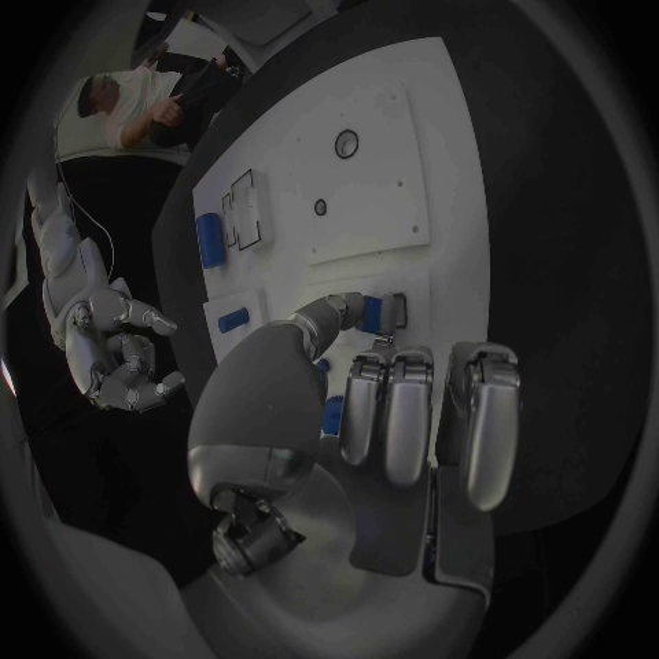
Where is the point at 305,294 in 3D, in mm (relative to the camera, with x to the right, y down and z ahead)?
(-28, -29, 185)

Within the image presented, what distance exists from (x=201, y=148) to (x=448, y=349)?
44.1 cm

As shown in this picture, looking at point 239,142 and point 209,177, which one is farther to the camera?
point 209,177

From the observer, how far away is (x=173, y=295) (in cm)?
38.8

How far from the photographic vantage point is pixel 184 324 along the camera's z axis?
38.5 centimetres

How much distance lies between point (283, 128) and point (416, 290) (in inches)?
7.56

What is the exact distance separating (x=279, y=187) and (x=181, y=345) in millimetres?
481

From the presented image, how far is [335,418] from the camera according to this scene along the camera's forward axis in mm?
204

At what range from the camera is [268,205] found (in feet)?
0.599

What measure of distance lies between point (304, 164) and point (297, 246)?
0.067m

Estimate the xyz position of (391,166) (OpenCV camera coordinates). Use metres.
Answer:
(0.046, -0.102, 0.120)

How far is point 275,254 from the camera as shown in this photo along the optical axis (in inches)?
7.83

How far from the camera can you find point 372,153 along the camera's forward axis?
123mm

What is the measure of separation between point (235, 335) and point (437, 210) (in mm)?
269

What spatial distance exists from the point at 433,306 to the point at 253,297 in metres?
0.195

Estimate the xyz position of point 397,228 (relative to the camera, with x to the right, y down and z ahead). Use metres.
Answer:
(0.050, -0.063, 0.132)

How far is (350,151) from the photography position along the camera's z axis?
0.438 ft

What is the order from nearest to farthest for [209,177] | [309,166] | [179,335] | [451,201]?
1. [451,201]
2. [309,166]
3. [209,177]
4. [179,335]

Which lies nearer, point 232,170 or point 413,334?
point 413,334

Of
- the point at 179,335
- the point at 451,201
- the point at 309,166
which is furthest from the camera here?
the point at 179,335

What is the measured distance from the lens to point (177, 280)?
1.166ft

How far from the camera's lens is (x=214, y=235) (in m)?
0.213

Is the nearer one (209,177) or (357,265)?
(357,265)
